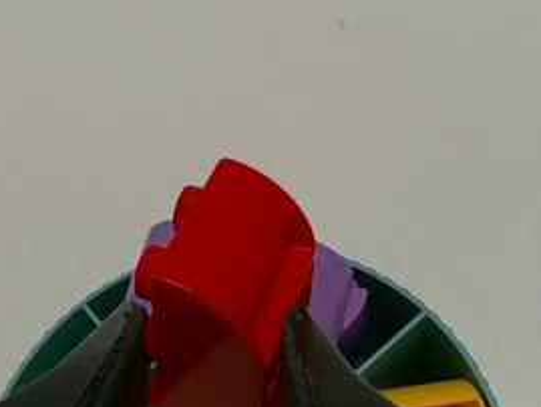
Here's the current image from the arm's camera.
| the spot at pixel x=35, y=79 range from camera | 42.5 cm. |
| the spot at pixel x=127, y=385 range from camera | 11.1 cm. |
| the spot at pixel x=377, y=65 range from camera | 40.2 cm. |
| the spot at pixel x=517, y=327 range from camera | 32.0 cm. |
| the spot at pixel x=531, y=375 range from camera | 30.8 cm. |
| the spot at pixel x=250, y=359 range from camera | 12.8 cm. |
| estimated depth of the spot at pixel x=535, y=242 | 33.9 cm. |
